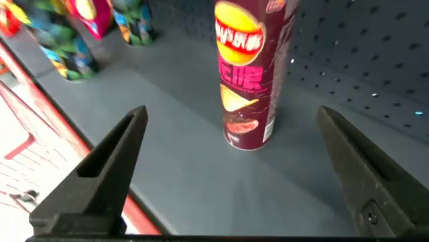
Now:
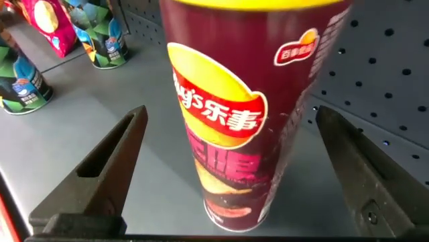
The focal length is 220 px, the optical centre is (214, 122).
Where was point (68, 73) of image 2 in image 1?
[108, 51]
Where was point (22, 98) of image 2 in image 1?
[80, 69]
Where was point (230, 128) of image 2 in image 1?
[246, 50]
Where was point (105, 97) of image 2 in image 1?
[140, 68]
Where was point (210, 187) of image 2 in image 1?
[231, 107]
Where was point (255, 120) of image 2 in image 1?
[259, 42]
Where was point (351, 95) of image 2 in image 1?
[331, 52]
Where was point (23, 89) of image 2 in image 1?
[81, 61]
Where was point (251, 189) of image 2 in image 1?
[258, 99]
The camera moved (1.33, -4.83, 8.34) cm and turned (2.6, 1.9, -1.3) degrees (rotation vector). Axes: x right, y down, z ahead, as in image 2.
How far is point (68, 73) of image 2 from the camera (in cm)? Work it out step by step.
In image 1: (108, 51)
Lens distortion: small
Without the rotation = (108, 51) rotated by (-2.6, -1.9, 1.3) degrees = (102, 58)
Disparity in x = 102 - 68 = 34 px
Pixels from centre = 102 - 214 = -112 px
Depth = (focal length × move right - pixels from centre × move ahead) / disparity = (220 × 1.33 - (-112) × 8.34) / 34 = (292.6 - (-934.08)) / 34 = 1226.68 / 34 = 36.1 cm
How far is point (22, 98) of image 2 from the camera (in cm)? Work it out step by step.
In image 1: (80, 69)
Lens distortion: small
Without the rotation = (80, 69) rotated by (-2.6, -1.9, 1.3) degrees = (72, 75)
Disparity in x = 72 - 22 = 50 px
Pixels from centre = 72 - 214 = -142 px
Depth = (focal length × move right - pixels from centre × move ahead) / disparity = (220 × 1.33 - (-142) × 8.34) / 50 = (292.6 - (-1184.28)) / 50 = 1476.88 / 50 = 29.5 cm
